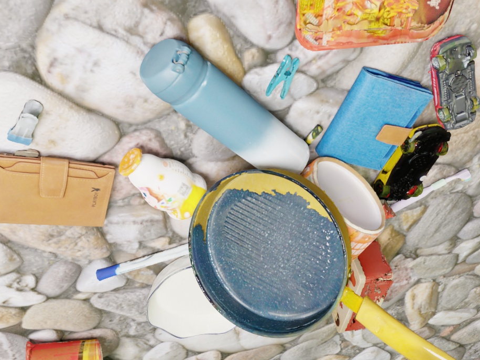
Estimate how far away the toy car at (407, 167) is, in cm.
68.6
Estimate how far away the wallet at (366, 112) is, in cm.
62.0
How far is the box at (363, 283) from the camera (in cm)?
83.9
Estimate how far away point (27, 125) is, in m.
0.493
